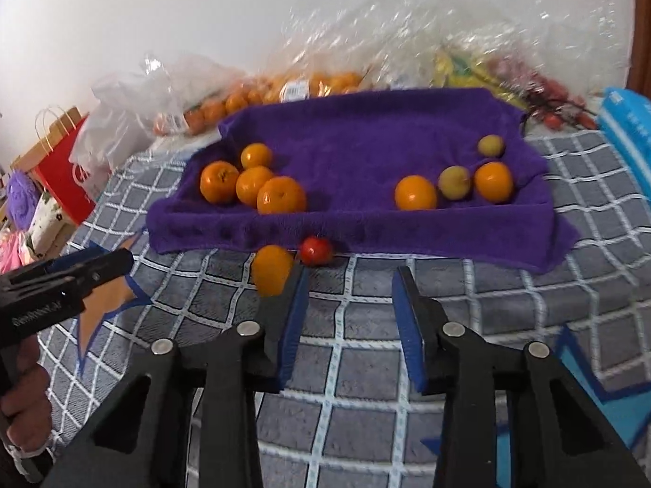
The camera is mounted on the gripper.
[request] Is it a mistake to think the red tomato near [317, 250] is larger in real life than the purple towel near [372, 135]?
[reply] Yes.
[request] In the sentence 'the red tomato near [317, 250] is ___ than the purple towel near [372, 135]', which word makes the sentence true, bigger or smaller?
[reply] Smaller.
